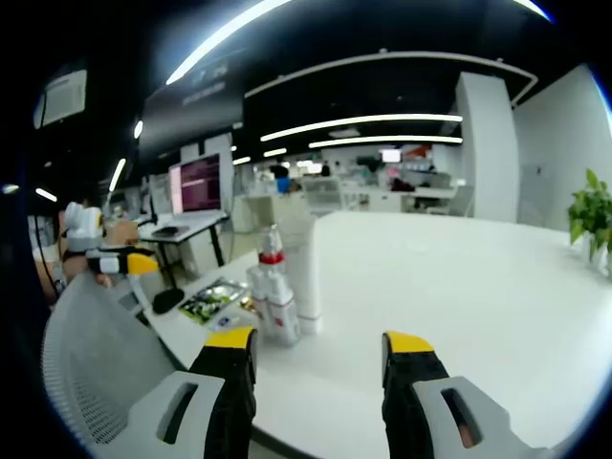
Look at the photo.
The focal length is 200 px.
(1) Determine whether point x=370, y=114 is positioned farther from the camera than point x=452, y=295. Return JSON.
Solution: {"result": true}
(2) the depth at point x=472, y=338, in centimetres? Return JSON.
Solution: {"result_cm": 22.4}
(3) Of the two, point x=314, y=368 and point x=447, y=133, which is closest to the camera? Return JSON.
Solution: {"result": "point x=314, y=368"}
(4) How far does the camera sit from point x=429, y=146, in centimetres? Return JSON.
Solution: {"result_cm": 415.6}
